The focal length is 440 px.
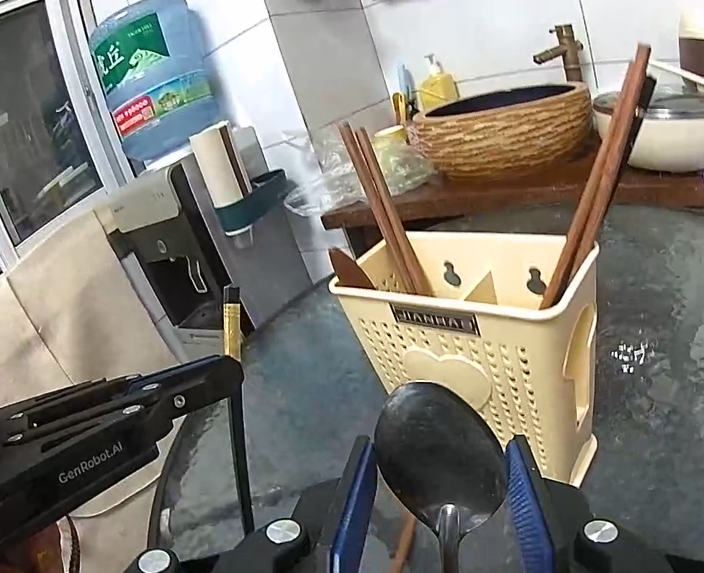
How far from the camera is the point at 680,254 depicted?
16.35 inches

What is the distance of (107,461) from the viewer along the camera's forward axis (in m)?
0.114

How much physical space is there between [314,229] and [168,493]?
82.1cm

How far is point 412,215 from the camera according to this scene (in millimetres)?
882

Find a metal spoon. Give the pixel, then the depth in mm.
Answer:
(440, 452), 110 mm

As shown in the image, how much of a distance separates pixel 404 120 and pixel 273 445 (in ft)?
3.372

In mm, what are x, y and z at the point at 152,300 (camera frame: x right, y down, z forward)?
(-568, 26, 1168)

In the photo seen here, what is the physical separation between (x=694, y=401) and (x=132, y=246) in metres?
1.207

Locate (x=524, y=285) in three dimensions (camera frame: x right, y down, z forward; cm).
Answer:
(10.1, -0.2, 24.7)

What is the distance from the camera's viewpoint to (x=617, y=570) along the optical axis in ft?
0.175

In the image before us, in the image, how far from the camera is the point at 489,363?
0.678ft

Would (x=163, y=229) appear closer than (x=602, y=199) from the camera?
No

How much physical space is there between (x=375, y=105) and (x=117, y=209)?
746 mm

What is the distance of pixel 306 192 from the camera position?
39.27 inches

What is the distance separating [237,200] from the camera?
0.912 meters

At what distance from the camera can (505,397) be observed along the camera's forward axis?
21.4 centimetres

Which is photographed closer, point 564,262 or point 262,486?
point 564,262

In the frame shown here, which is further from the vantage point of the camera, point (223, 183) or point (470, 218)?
point (223, 183)
